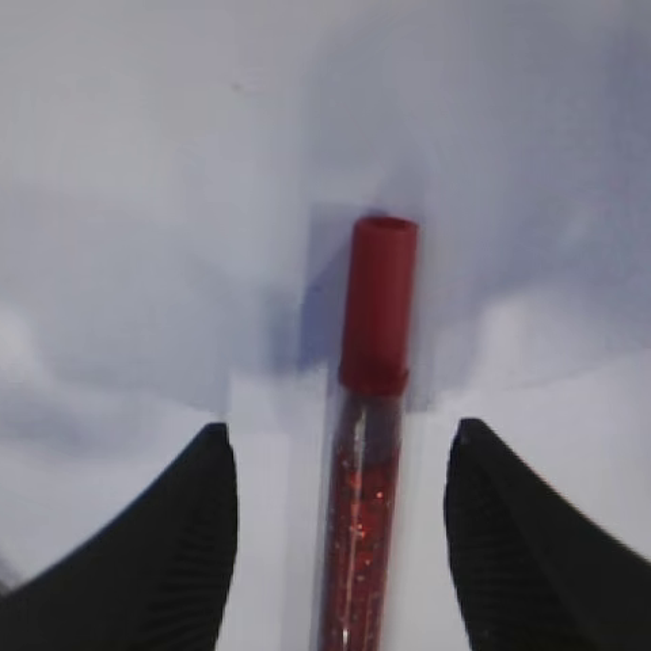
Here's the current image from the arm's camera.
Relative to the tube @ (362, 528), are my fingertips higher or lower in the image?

Higher.

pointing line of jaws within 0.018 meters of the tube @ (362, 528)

No.

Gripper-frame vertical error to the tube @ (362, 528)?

Down 2.8 centimeters.

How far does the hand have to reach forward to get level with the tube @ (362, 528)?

0.8 centimeters.

